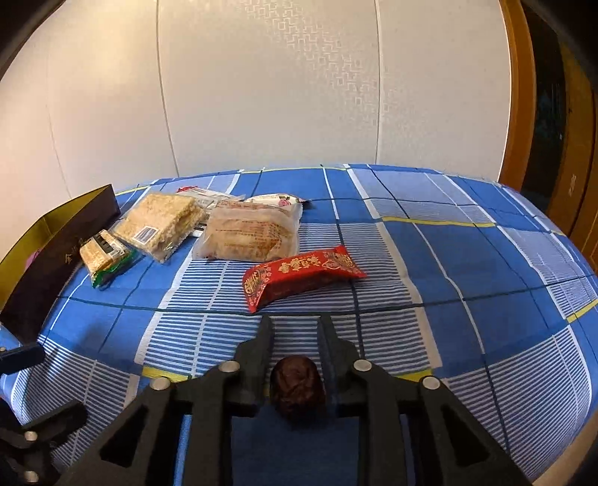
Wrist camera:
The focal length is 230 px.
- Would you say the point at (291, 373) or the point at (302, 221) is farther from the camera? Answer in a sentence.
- From the camera's viewpoint, the farther of the point at (291, 373) and the point at (302, 221) is the point at (302, 221).
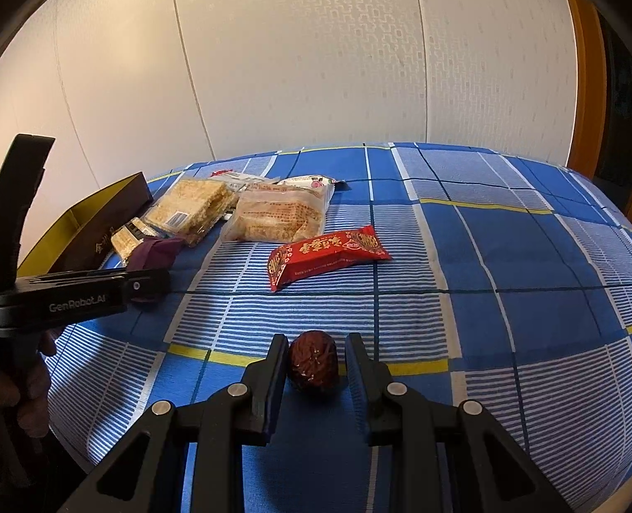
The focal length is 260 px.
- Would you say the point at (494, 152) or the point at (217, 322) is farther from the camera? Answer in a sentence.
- From the camera's viewpoint, the farther of the point at (494, 152) and the point at (217, 322) is the point at (494, 152).
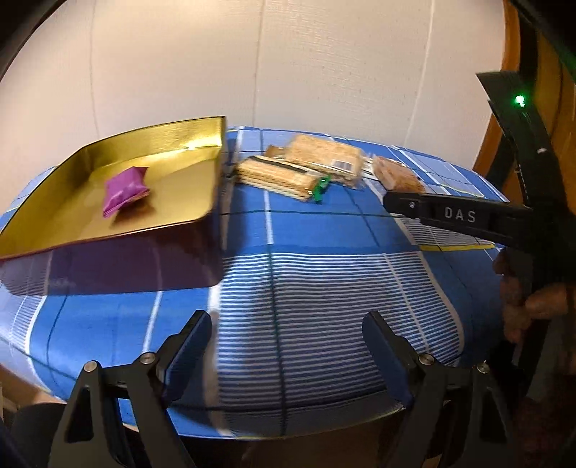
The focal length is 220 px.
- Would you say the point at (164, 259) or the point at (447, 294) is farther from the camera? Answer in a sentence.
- From the camera's viewpoint, the farther of the point at (164, 259) and the point at (447, 294) is the point at (447, 294).
